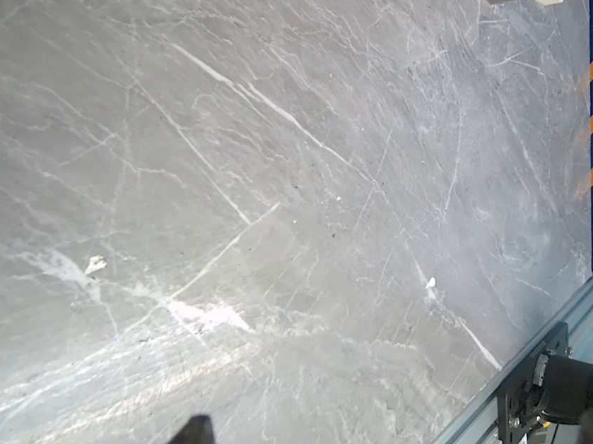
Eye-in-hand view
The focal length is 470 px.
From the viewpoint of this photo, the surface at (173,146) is 225mm away.
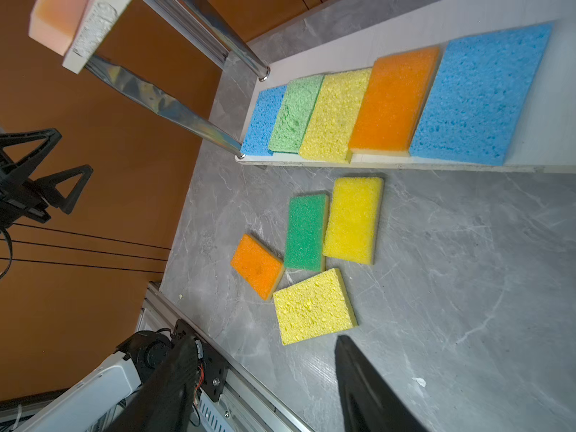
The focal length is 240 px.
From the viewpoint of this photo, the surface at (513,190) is 285mm away.
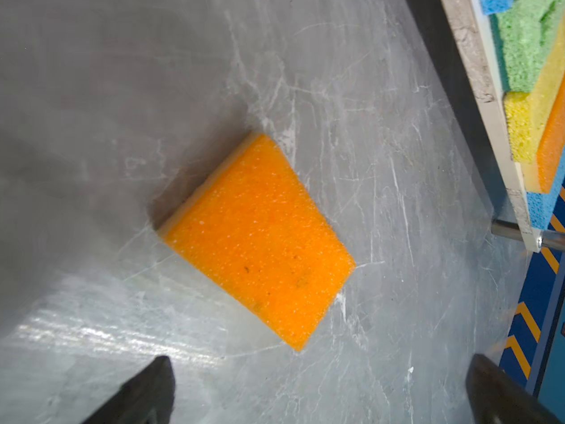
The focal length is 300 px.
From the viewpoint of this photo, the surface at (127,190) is 143mm away.
